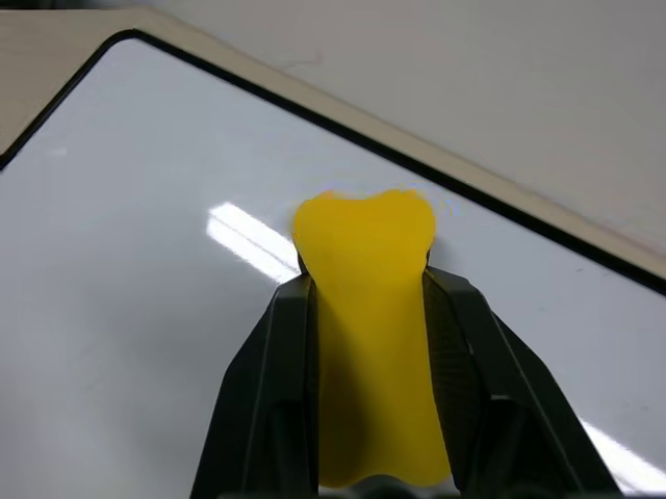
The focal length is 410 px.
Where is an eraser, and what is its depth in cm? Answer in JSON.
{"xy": [364, 238], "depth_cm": 9.9}
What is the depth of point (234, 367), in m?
0.07
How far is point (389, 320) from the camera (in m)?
0.09
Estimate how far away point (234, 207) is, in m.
0.14
